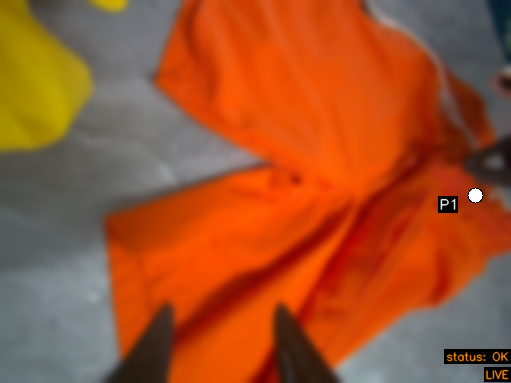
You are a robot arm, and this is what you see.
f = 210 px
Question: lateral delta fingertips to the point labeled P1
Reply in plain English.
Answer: For the point labeled P1: 319 mm to the right.

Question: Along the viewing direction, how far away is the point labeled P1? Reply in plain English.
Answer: The point labeled P1 sits about 270 mm away.

